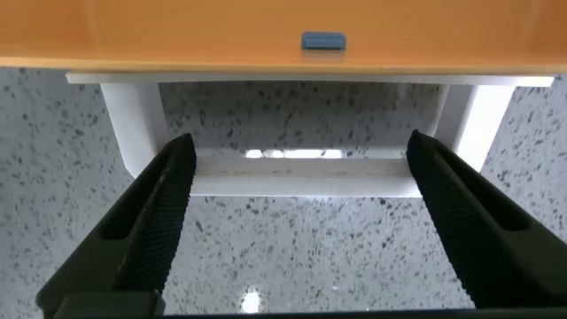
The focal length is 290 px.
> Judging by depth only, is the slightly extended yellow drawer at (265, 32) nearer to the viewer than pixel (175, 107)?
Yes
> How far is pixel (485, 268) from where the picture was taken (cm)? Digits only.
7.4
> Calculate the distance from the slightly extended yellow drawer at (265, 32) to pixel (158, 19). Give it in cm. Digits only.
4.5
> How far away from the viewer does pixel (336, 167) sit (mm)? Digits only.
121
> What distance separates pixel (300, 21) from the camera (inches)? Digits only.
4.6
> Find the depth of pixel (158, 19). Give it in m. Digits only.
0.119
